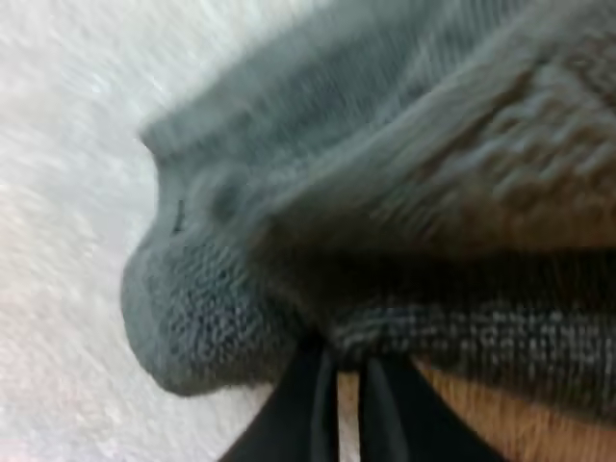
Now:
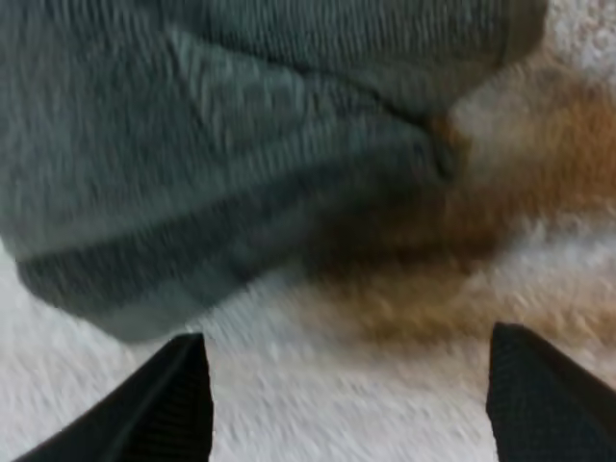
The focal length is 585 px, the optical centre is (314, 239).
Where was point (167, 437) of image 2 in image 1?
on the gripper
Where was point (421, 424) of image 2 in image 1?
out of view
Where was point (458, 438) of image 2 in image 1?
out of view
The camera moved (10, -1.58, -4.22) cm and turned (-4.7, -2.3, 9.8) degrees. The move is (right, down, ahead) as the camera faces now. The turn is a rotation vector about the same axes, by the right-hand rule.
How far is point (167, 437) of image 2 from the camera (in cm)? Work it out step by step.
Same point in image 1: it moves with the camera, so can't triangulate
Estimated depth ≈ 7.7 cm
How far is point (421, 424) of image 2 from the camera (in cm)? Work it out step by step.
Same point in image 1: out of view, so can't triangulate
Estimated depth ≈ 19.1 cm
